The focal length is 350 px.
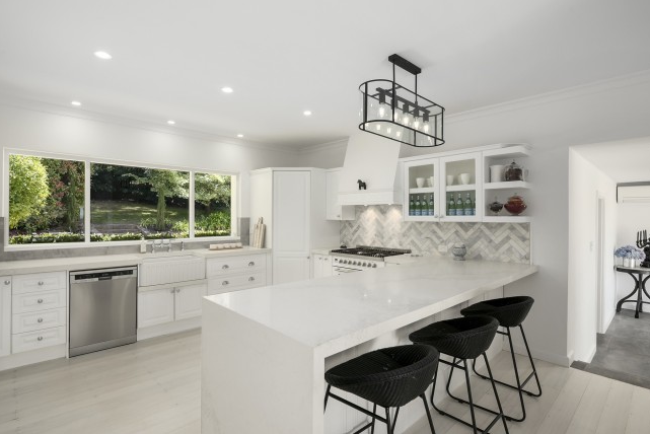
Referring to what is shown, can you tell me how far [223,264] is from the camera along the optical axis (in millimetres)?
4615

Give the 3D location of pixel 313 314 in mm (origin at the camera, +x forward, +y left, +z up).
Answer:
(1713, 58, -479)

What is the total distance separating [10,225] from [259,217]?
2905 mm

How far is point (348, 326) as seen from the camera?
5.05 feet

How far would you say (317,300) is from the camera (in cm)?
199

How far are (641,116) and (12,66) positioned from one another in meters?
5.16

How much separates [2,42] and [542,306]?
197 inches

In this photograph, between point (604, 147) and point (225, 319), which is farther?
point (604, 147)

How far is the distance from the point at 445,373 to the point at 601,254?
12.3 ft

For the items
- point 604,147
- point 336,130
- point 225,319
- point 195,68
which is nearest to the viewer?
point 225,319

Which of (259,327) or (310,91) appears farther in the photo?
(310,91)

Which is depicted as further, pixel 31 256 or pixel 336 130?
pixel 336 130

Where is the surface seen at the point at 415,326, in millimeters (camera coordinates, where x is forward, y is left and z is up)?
(2415, -612, -746)

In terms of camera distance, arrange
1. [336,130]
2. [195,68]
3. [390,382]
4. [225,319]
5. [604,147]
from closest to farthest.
[390,382] < [225,319] < [195,68] < [604,147] < [336,130]

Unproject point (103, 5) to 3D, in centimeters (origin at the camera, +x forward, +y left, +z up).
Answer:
(197, 126, 120)

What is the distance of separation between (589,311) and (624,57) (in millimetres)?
3154

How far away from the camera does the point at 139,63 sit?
8.92 feet

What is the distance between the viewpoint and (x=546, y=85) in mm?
3259

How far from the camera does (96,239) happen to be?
4.21 meters

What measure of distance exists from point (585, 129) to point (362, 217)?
2.87 meters

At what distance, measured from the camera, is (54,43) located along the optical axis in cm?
238

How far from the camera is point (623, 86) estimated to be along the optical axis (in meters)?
3.08

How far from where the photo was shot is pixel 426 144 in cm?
288
